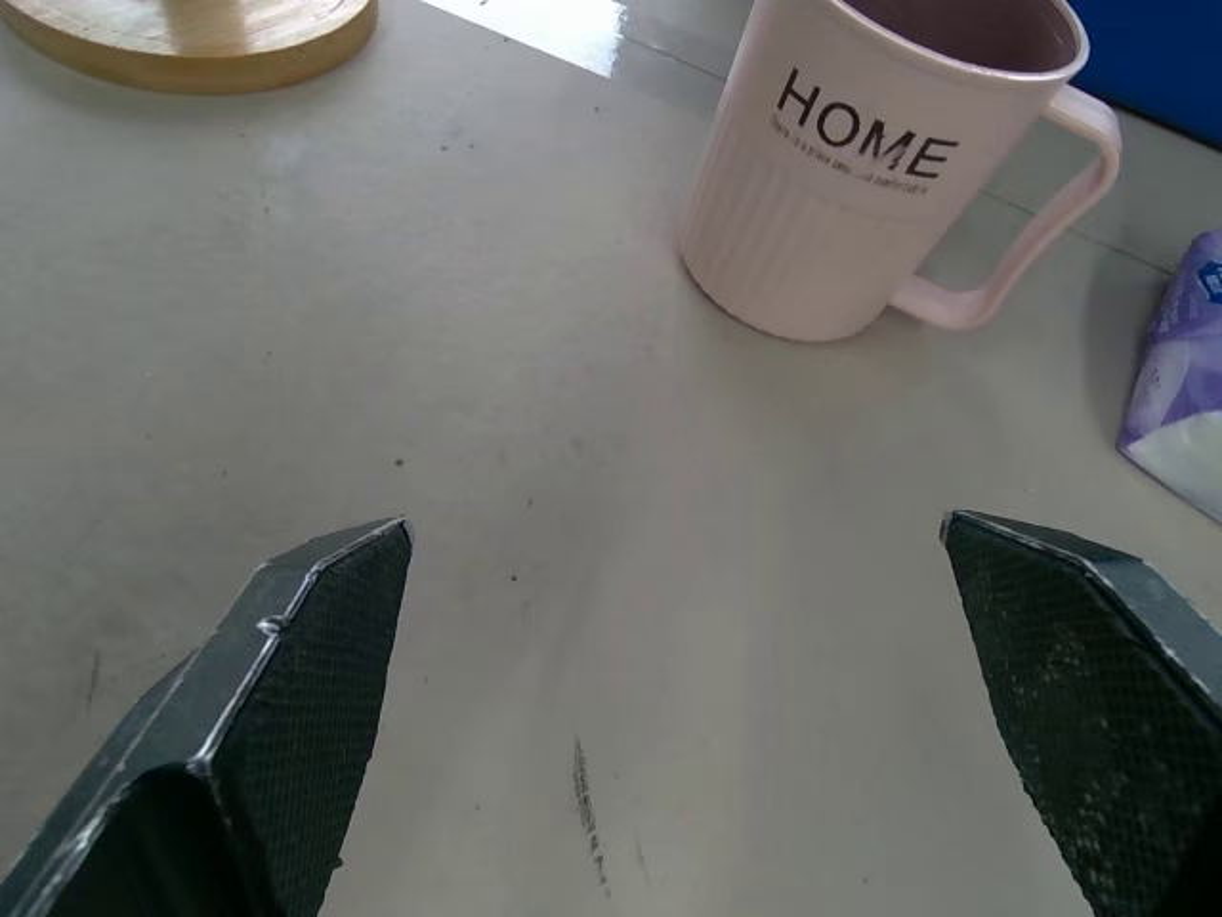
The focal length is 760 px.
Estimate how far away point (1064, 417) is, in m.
0.230
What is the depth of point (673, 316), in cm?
22.3
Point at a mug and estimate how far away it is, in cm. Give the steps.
Location: (867, 161)
Opposite edges: (699, 170), (1116, 170)
Span in pixels = 1116 - 699 = 417 px
True span: about 10.5 cm
Distance = focal length * true span / span in pixels = 760 * 10.5 / 417 = 19.1 cm
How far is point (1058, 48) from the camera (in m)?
0.181
